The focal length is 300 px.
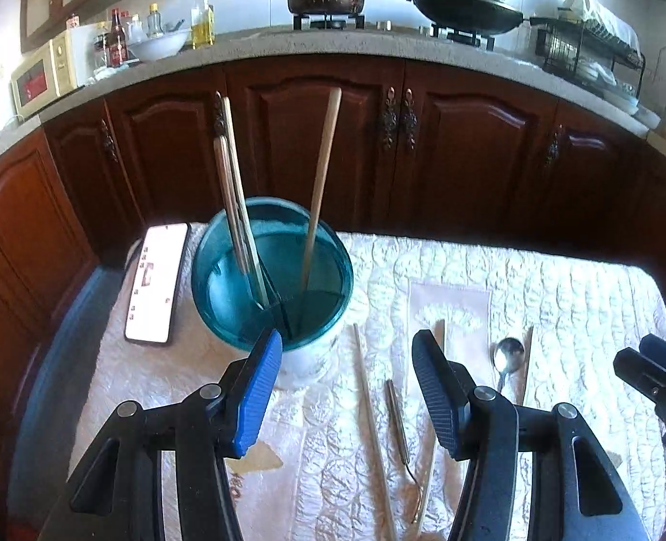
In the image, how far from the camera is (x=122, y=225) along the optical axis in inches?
34.18

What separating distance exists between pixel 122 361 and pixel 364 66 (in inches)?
25.92

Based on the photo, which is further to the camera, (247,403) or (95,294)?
(95,294)

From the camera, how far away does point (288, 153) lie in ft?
2.210

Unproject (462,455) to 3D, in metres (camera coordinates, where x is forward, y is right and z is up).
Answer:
(0.062, 0.034, -0.049)

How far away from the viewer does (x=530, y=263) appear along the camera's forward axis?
315 millimetres

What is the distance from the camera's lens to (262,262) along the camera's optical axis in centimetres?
25.6

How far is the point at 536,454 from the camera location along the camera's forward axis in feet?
0.192

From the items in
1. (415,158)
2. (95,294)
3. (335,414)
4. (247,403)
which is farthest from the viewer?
(95,294)

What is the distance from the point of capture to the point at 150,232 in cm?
34.8

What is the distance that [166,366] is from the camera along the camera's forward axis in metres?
0.273

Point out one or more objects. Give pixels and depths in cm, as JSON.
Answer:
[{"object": "white flowered cup", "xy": [302, 361], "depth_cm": 20.1}, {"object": "loose chopstick", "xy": [374, 433], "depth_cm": 23.2}, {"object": "phone", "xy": [157, 284], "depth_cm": 31.6}, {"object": "thin metal utensil", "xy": [398, 424], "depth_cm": 23.7}]

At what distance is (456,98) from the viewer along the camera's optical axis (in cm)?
53.3

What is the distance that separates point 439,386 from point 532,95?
73.3cm

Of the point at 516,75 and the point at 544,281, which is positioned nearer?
the point at 544,281

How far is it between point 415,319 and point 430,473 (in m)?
0.166

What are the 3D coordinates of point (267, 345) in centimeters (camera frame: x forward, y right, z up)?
(10.5, -2.4, -2.8)

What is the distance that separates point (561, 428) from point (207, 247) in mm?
236
